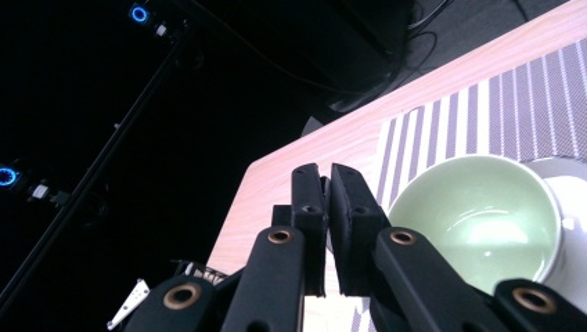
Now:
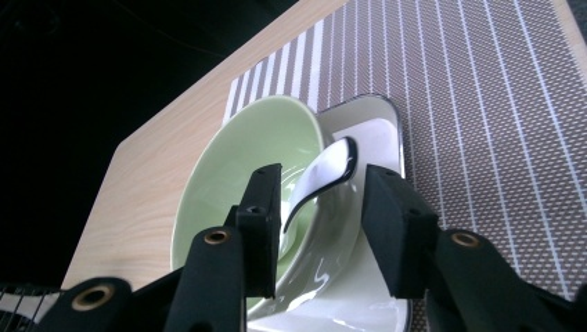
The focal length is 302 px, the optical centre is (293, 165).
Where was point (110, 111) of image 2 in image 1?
[229, 132]
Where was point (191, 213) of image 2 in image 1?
hidden
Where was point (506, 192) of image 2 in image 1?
out of view
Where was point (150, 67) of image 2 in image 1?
[264, 95]
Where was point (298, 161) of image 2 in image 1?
[488, 204]
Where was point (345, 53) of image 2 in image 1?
[518, 113]
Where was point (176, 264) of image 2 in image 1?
hidden
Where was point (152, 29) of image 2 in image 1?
[271, 64]
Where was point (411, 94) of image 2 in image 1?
out of view
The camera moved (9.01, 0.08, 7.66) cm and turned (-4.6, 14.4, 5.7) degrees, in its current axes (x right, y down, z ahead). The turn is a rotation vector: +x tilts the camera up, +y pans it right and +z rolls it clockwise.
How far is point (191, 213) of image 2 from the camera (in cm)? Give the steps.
In image 1: hidden, so can't triangulate
Estimated depth ≈ 19.9 cm
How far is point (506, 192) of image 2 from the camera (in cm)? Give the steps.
In image 1: out of view, so can't triangulate
Estimated depth ≈ 13.4 cm
